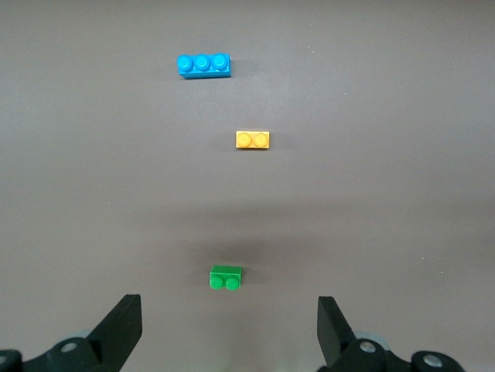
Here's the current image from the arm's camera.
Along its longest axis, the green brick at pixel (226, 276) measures 6 cm.
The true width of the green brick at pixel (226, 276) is 4 cm.
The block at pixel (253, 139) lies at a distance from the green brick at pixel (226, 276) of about 28 cm.
